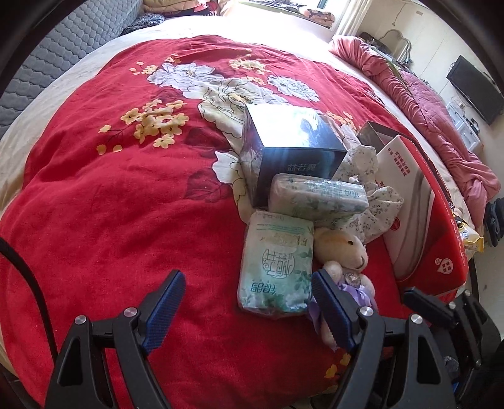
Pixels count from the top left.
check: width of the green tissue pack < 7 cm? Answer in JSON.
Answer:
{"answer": true}
